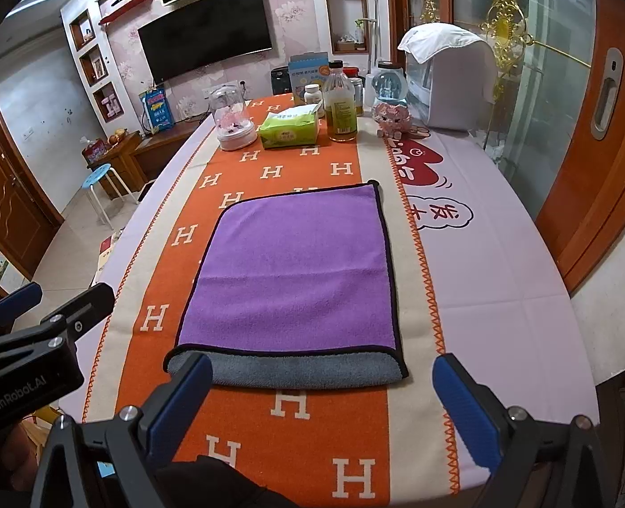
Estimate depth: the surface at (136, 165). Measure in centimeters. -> around 210.5 centimeters
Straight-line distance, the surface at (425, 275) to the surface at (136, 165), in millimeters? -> around 2681 millimeters
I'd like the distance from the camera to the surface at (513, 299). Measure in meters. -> around 0.311 meters
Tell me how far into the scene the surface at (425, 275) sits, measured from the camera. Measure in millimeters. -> around 357 millimeters
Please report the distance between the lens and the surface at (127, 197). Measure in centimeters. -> around 219.1 centimeters
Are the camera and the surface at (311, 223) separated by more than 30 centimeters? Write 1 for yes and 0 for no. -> 1
